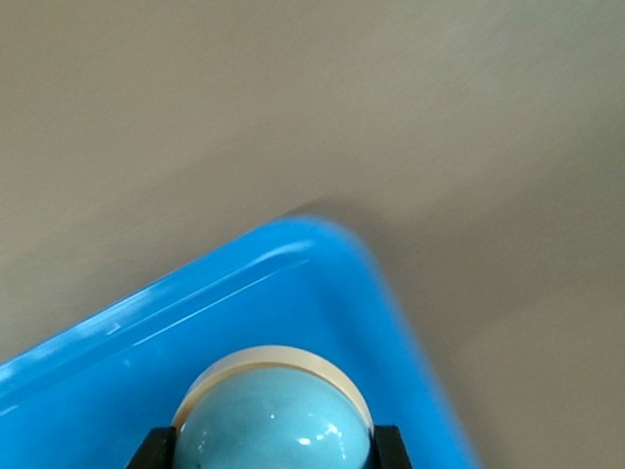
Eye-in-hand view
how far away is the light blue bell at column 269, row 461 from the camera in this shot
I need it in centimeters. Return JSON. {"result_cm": 12.2}
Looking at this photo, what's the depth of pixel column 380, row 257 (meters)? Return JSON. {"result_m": 0.255}
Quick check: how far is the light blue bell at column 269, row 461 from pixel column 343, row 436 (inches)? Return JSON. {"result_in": 0.8}
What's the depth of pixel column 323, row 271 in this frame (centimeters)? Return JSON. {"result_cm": 22.5}
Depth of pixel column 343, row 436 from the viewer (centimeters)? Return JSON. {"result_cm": 12.9}
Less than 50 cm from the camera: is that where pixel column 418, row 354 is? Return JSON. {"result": true}
